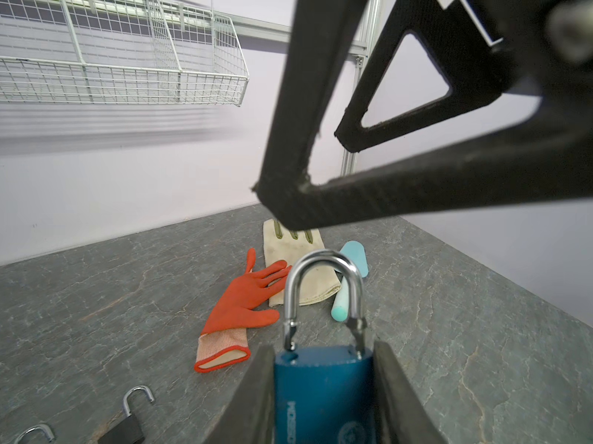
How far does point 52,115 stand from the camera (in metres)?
0.463

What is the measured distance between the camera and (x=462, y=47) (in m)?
0.109

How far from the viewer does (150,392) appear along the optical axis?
1.019ft

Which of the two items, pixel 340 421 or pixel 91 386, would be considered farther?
pixel 91 386

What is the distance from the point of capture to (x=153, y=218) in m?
0.606

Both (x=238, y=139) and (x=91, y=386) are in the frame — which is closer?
(x=91, y=386)

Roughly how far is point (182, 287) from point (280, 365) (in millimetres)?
412

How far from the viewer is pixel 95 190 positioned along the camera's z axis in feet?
1.745

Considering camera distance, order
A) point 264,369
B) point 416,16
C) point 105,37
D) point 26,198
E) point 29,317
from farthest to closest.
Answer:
point 26,198 > point 105,37 > point 29,317 > point 416,16 > point 264,369

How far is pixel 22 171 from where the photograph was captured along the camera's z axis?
47.0 cm

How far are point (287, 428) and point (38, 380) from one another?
399 millimetres

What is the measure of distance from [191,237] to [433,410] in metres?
0.514

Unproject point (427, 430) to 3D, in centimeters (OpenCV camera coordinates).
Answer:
(3.1, 4.6, 5.7)

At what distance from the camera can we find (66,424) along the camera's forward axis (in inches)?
11.39

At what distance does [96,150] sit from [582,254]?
3.093 feet

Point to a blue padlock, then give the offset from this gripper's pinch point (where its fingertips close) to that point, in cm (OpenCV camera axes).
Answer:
[324, 396], offset (0.2, 0.5, -1.1)

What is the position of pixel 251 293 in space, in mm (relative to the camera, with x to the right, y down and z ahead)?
(-69, 106, 404)

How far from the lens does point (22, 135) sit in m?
0.454
